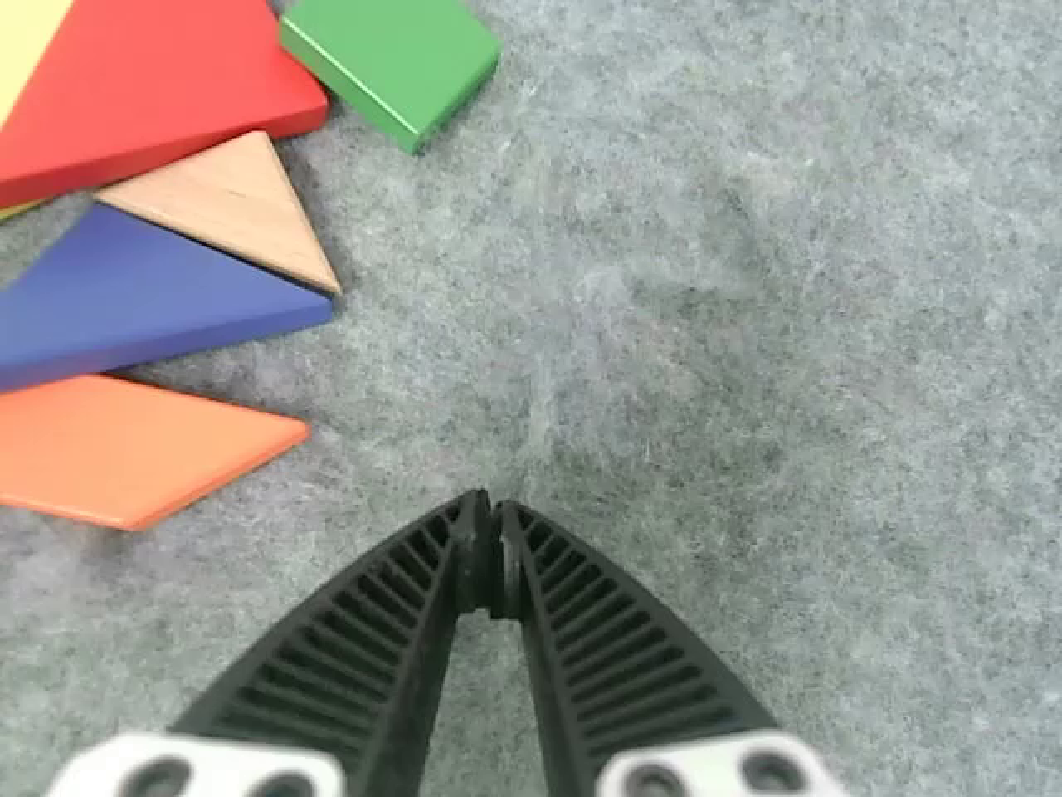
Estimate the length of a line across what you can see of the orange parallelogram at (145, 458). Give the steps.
Physical span: about 2.5 cm
Opposite edges: (130, 530), (160, 389)
Apparent span = sqrt((160 - 130)^2 + (530 - 389)^2) = 144 px
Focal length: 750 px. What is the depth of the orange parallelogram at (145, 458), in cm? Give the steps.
Depth = focal length * physical span / apparent span = 750 * 2.5 / 144 = 13.0 cm
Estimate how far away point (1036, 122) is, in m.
0.200
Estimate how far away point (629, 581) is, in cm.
10.3
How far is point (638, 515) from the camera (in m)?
0.155
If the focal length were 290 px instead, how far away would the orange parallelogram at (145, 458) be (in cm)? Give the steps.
Depth = focal length * physical span / apparent span = 290 * 2.5 / 144 = 5.0 cm
